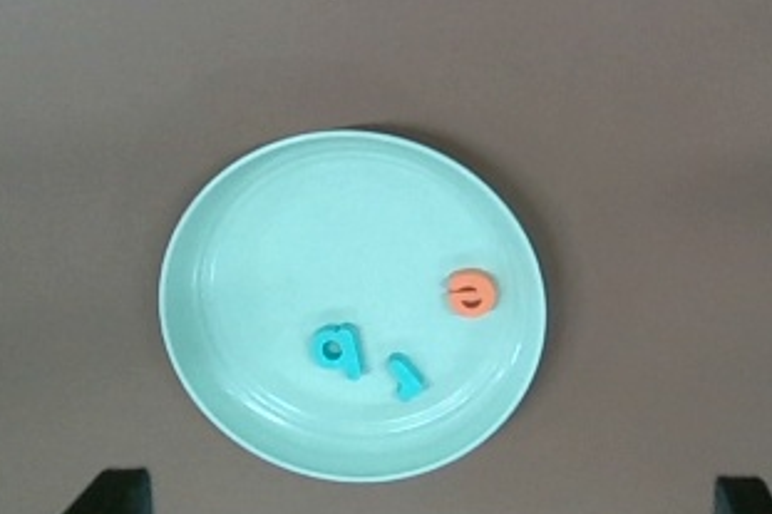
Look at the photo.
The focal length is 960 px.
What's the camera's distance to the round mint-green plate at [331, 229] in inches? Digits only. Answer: 19.7
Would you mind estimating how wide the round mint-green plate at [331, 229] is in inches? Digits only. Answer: 7.8
